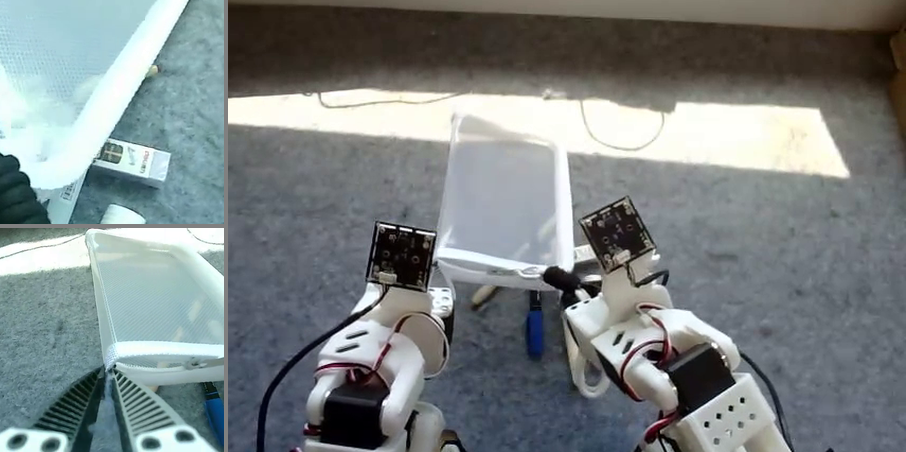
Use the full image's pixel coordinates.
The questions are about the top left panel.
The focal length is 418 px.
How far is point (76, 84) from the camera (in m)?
0.231
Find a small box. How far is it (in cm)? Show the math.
Pixel: (132, 161)
Edges: (127, 176), (137, 144)
Size in the image = sqrt((137 - 127)^2 + (176 - 144)^2) = 34 px
Actual size ≈ 1.7 cm
Distance = focal length * actual size / size in the image = 418 * 1.7 / 34 = 20.9 cm
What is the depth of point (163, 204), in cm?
21.5
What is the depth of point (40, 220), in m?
0.116
